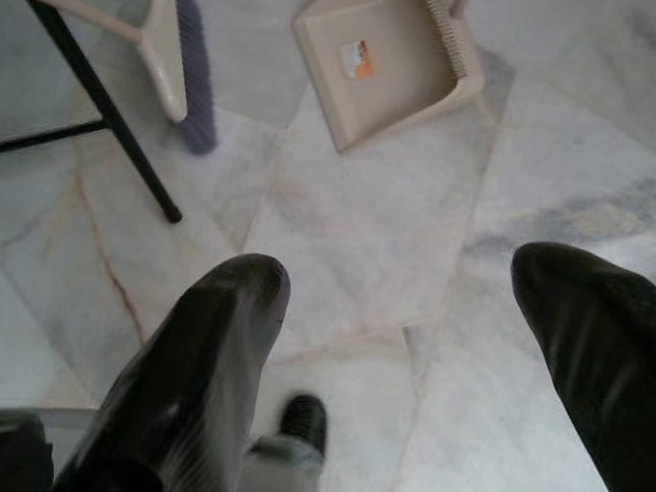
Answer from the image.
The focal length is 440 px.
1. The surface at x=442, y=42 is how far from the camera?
About 656 millimetres from the camera.
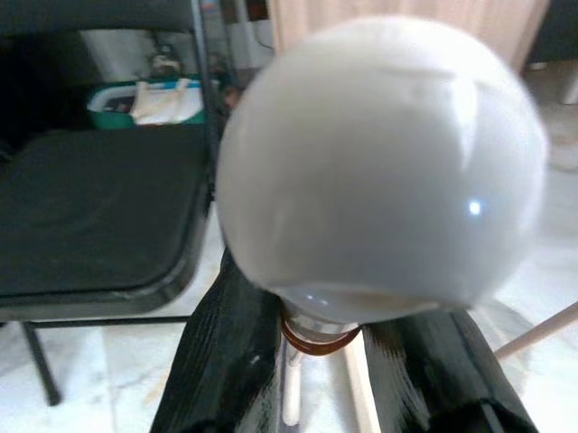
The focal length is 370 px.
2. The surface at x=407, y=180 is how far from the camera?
About 74 millimetres from the camera.
